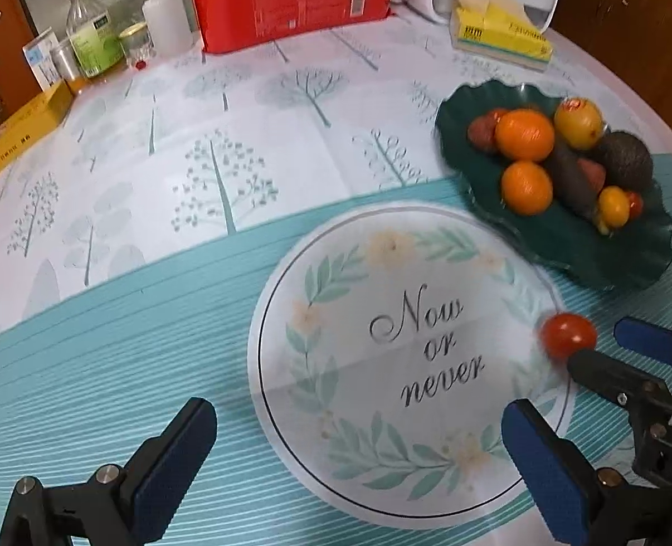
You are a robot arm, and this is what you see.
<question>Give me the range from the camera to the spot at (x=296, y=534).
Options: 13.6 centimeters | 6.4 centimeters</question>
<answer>13.6 centimeters</answer>
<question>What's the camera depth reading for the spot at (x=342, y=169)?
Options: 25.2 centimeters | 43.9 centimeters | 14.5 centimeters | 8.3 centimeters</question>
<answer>25.2 centimeters</answer>
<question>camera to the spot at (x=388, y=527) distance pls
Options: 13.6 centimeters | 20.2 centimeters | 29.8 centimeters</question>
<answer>13.6 centimeters</answer>
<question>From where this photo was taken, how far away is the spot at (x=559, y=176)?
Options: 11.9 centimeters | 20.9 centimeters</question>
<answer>20.9 centimeters</answer>
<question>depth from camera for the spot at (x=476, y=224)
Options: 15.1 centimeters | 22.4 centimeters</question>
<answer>22.4 centimeters</answer>
